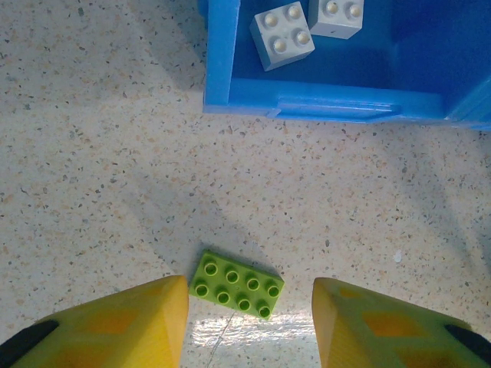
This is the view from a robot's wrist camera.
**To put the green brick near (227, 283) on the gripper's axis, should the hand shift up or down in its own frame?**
It's down.

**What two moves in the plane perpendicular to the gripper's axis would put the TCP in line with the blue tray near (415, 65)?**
The gripper should go 10.5 cm right and 5.4 cm up.

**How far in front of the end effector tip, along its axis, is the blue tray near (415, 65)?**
13.7 cm from the fingertips.

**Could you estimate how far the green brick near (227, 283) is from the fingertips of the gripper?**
Roughly 12.2 cm.

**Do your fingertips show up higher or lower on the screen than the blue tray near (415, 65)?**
In the 2D image, the fingertips appear lower than the blue tray near (415, 65).

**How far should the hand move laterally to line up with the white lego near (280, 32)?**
Around 1.8 cm right.

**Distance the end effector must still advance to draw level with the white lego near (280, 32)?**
About 14.3 cm.

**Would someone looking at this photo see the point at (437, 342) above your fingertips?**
No.

